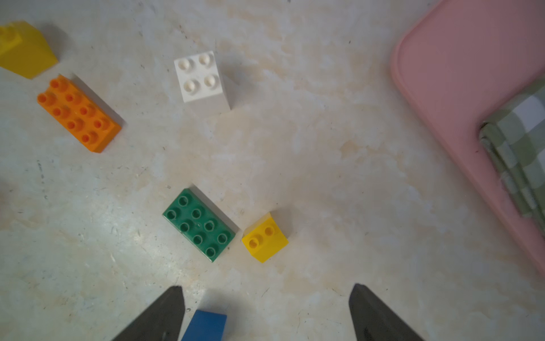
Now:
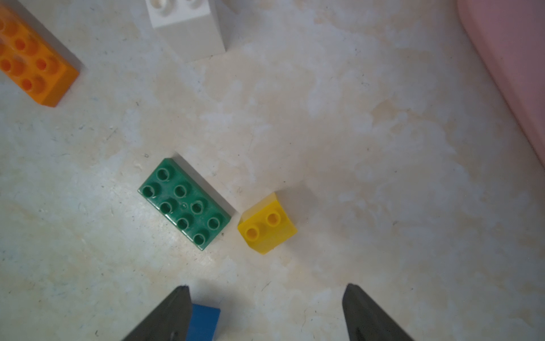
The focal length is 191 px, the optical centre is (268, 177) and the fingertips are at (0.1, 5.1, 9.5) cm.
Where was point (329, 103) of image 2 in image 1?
[308, 144]
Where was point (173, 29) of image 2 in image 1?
[197, 102]
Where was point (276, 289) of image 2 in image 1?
[274, 294]
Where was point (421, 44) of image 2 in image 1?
[371, 101]
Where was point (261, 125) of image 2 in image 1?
[257, 161]
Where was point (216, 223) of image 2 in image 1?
[224, 238]
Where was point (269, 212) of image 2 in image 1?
[265, 226]
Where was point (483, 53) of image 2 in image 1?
[413, 106]
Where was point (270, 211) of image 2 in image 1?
[266, 225]
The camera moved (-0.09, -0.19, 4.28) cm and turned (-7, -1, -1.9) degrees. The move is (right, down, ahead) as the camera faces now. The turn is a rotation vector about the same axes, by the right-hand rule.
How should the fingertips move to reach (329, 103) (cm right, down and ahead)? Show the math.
Same point in image 1: (308, 144)
Lens distortion: small, but non-square pixels can throw off triangulation
Estimated depth ≈ 14.2 cm
Right of the camera ≈ 4.5 cm
Down from the camera ≈ -5.2 cm
From the fingertips = (right, down, depth) - fingertips = (4.5, -5.2, 14.2) - (0.1, 5.1, 9.5) = (4.4, -10.3, 4.7) cm
Is that point where the fingertips would close? no
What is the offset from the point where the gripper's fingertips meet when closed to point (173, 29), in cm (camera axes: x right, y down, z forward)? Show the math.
Same point in image 1: (197, 102)
Lens distortion: small
With the camera's turn undone = (197, 102) rotated by (7, 1, 1.9) degrees = (200, 72)
Parallax in y = 72 - 29 = 43 px
Pixels from centre = 72 - 177 = -105 px
Depth = (focal length * move down - pixels from centre * move ahead) / parallax = (191 * (-0.19) - (-105) * 4.28) / 43 = (-36.29 - (-449.4)) / 43 = 413.11 / 43 = 9.6 cm
Right of the camera ≈ -4.8 cm
Down from the camera ≈ -7.0 cm
From the fingertips = (right, down, depth) - fingertips = (-4.8, -7.0, 9.6) - (0.1, 5.1, 9.5) = (-4.9, -12.1, 0.1) cm
Is that point where the fingertips would close? no
